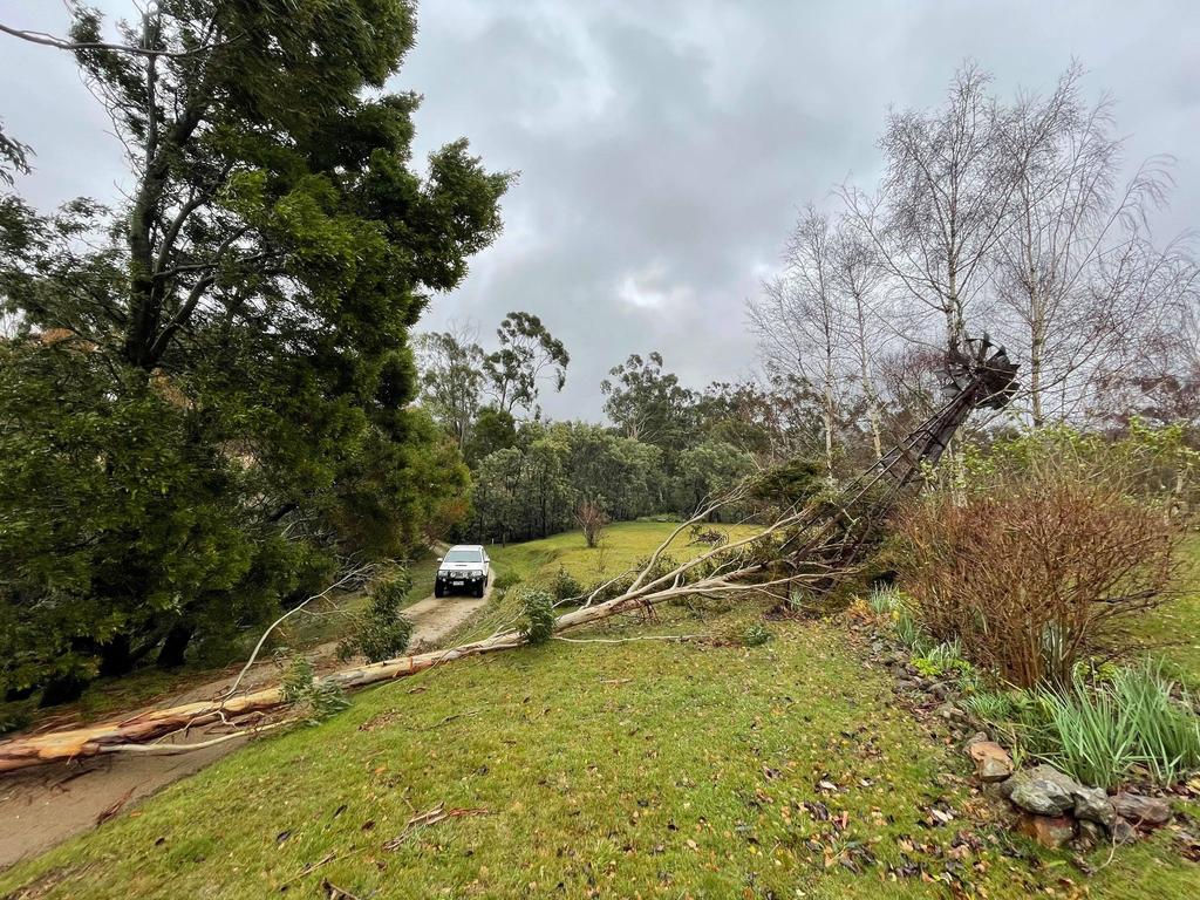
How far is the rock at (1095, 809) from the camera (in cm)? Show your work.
Edges: (1073, 813), (1117, 813)
True span ≈ 24.2 cm
Span in the image = 1117 - 1073 = 44 px
Focal length ≈ 440 px
Depth = focal length × true span / span in the image = 440 × 24.2 / 44 = 242.0 cm
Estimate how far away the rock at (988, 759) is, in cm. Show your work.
Edges: (971, 759), (1012, 759)
True span ≈ 27.9 cm
Span in the image = 1012 - 971 = 41 px
Depth = focal length × true span / span in the image = 440 × 27.9 / 41 = 299.4 cm
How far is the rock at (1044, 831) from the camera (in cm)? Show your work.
Edges: (1020, 829), (1075, 833)
True span ≈ 30.3 cm
Span in the image = √((1075 - 1020)² + (833 - 829)²) = 55 px
Depth = focal length × true span / span in the image = 440 × 30.3 / 55 = 242.4 cm
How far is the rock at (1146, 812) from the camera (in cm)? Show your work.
Edges: (1112, 804), (1173, 813)
True span ≈ 33.9 cm
Span in the image = √((1173 - 1112)² + (813 - 804)²) = 62 px
Depth = focal length × true span / span in the image = 440 × 33.9 / 62 = 240.6 cm
